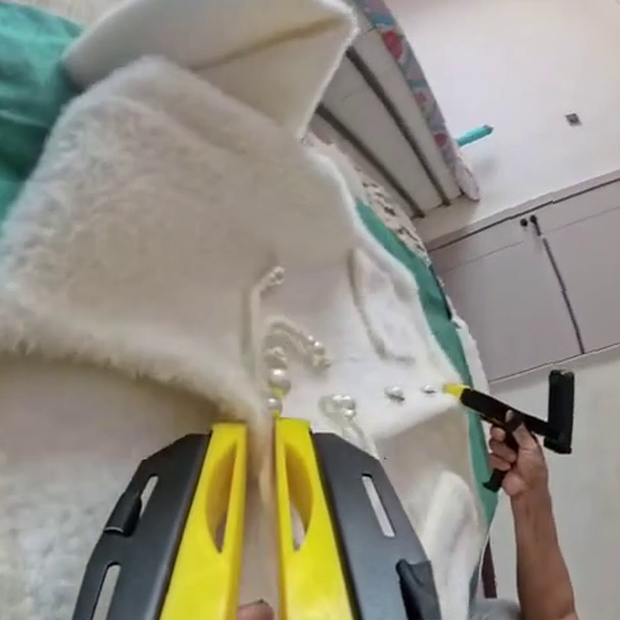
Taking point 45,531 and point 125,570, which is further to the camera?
point 45,531

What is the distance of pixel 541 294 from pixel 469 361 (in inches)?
65.66

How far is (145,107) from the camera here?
0.166 m

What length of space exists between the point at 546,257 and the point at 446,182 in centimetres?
84.8

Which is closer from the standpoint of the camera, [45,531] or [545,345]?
[45,531]

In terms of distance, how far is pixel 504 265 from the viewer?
2509 mm

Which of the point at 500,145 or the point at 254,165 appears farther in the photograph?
the point at 500,145

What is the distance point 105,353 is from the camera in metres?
0.143

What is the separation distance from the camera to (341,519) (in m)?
0.077

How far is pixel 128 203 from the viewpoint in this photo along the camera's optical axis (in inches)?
6.28

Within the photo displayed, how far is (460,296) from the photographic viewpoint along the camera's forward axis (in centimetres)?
264.1

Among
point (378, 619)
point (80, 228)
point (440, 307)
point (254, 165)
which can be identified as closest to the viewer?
point (378, 619)

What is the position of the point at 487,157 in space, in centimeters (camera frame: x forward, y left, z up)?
(257.7, -130.1, 119.2)

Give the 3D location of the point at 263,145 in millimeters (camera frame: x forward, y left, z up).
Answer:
(244, 28, 112)

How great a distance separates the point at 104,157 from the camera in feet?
0.488

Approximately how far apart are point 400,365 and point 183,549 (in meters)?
0.429

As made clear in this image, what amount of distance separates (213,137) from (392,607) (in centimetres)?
23.1

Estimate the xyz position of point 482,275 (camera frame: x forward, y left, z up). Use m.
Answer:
(2.580, -1.227, 0.300)

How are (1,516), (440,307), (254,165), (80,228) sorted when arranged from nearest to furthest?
(1,516)
(80,228)
(254,165)
(440,307)

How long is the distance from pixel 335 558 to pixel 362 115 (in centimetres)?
176.9

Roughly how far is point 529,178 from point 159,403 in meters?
2.994

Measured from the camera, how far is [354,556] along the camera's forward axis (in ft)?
0.219

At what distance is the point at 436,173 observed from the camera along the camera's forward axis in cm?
224.5
